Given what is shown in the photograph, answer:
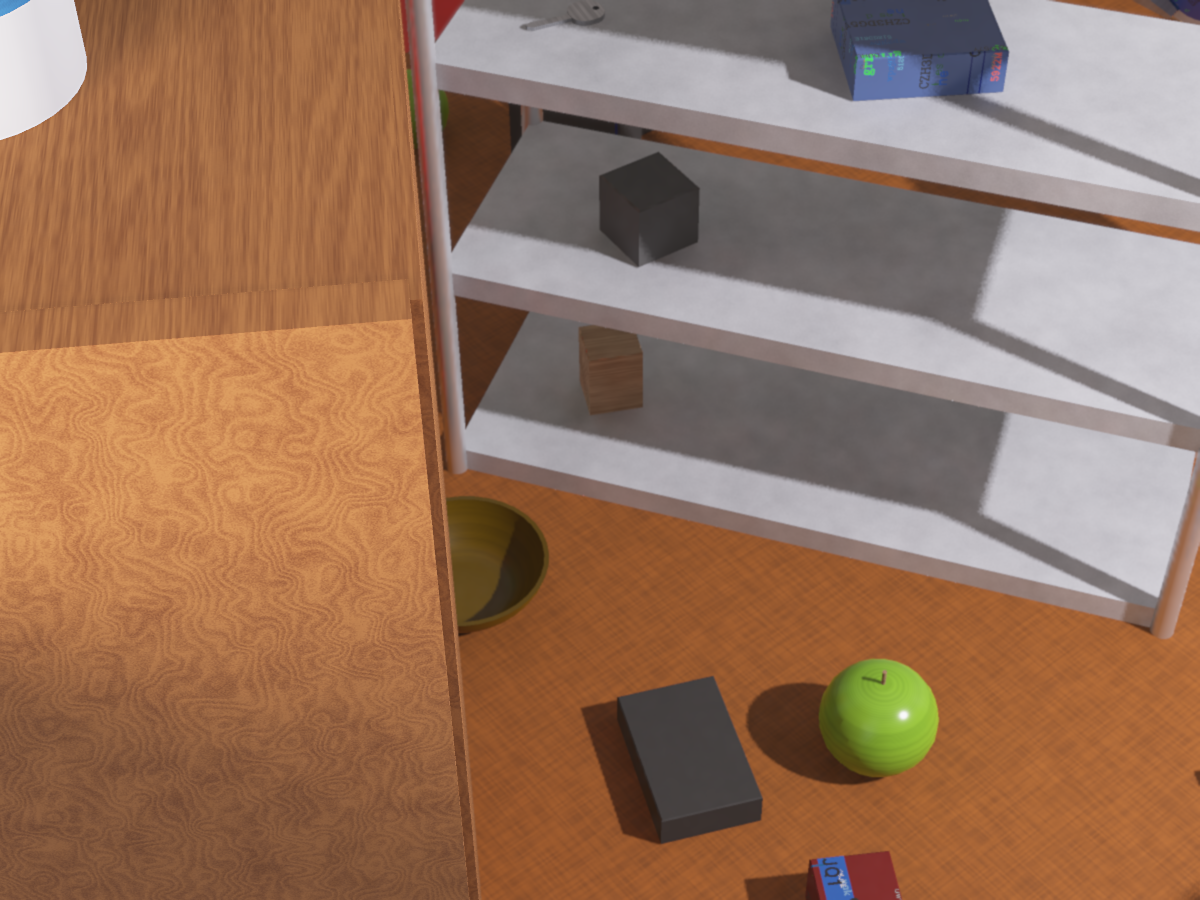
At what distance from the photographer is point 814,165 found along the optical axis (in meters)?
1.59

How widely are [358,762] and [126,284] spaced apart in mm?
202

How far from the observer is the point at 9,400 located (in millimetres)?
562

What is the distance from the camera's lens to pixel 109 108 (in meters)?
0.63

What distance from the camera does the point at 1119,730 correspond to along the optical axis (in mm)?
1197

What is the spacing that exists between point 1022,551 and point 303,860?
66.4cm

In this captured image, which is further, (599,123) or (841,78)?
(599,123)

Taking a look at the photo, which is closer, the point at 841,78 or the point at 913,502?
the point at 841,78

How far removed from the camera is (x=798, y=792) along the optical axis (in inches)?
45.99

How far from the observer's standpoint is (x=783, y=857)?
1137 mm

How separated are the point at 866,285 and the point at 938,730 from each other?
0.27 metres

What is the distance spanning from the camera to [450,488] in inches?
52.91

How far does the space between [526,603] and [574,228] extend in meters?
0.23

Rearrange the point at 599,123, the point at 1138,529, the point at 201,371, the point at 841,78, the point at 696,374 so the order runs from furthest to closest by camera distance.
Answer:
the point at 599,123, the point at 696,374, the point at 1138,529, the point at 841,78, the point at 201,371

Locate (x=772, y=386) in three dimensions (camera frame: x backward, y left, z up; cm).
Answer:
(-138.5, -11.7, 4.3)

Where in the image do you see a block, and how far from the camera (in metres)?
(649, 208), 1.212 metres

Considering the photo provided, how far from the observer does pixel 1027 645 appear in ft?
4.08

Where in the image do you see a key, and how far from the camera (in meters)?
(573,15), 1.158 meters

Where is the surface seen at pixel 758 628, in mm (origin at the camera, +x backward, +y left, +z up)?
(-1256, -98, -110)
